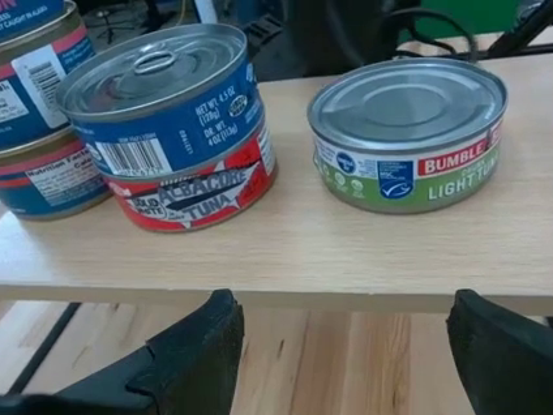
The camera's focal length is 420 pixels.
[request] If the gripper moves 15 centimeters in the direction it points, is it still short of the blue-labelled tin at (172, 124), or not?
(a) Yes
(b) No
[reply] b
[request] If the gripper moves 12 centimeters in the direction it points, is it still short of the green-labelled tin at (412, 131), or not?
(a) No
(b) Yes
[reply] a
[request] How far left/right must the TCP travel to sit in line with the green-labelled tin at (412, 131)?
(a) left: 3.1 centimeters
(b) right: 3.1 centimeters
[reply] b
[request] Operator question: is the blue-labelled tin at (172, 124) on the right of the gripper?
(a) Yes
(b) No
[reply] b
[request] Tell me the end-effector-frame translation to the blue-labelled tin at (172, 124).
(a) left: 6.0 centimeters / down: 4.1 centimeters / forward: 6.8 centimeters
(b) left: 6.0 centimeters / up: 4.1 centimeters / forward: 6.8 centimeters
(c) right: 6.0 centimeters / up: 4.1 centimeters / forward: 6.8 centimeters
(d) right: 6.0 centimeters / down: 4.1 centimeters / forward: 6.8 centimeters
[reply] b
